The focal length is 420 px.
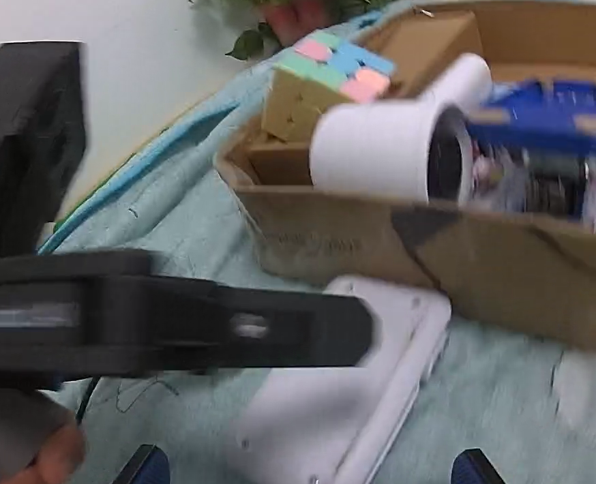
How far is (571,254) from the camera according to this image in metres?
0.115

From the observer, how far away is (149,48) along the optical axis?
0.783 meters

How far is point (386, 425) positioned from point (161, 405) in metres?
0.139

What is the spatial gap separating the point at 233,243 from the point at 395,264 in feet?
0.524

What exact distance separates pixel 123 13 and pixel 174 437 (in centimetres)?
83.7

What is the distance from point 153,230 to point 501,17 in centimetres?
43.5

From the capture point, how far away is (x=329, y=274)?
21.4 cm

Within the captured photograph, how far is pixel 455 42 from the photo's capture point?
1.120ft

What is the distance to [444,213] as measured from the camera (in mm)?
141

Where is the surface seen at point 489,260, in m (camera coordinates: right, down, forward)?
(0.070, 0.005, 0.141)

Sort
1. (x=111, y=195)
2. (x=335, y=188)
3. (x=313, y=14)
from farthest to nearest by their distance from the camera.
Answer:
(x=313, y=14)
(x=111, y=195)
(x=335, y=188)

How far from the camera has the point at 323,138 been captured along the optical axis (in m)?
0.181

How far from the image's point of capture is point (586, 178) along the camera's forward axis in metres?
0.113

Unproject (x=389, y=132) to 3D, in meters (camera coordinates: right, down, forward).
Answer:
(0.036, -0.045, 0.160)

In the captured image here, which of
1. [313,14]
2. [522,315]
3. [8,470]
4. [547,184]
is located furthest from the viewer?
[313,14]

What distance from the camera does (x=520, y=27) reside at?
1.172 feet

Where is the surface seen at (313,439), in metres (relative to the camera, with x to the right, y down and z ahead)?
(0.006, 0.075, 0.146)

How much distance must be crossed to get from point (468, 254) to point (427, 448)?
0.256 feet

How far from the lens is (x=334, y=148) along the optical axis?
0.176m

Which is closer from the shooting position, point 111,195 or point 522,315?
point 522,315

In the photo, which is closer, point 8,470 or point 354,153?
point 8,470

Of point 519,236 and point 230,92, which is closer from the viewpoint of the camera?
point 519,236

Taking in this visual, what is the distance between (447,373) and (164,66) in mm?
872
